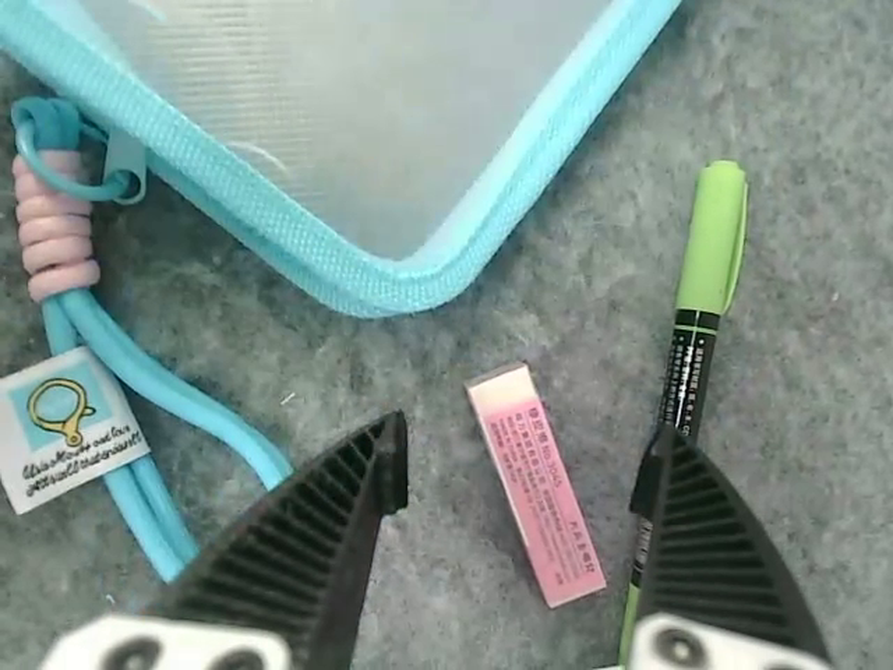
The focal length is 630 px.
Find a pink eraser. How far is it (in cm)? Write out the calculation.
Position in the image: (536, 483)
Opposite edges: (495, 373), (579, 598)
Size in pixels = √((579 - 495)² + (598 - 373)²) = 240 px
True size ≈ 6.0 cm
Depth = focal length × true size / size in pixels = 630 × 6.0 / 240 = 15.8 cm
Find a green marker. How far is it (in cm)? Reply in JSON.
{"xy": [691, 377], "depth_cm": 17.3}
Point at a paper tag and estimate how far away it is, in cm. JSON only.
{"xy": [69, 412], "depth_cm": 14.8}
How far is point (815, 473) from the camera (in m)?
0.183
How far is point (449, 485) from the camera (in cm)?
16.8
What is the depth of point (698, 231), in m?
0.177
